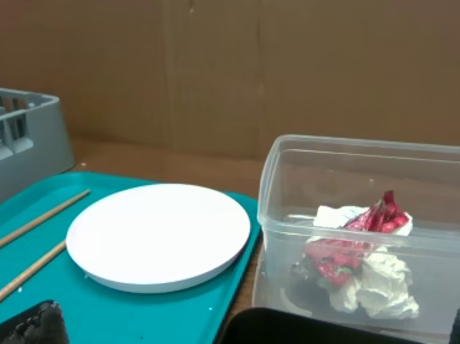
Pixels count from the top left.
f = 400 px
- distance camera the teal tray @ (142, 334)
Answer in m.
= 0.318
- End effector frame, image vertical: up or down toward the teal tray @ (142, 334)?
= down
- From the wrist camera, does the teal tray @ (142, 334) show up left or right of the gripper?
= left
- Looking at this frame, how far are the fingertips from the plate @ (158, 235) in m?
= 0.356
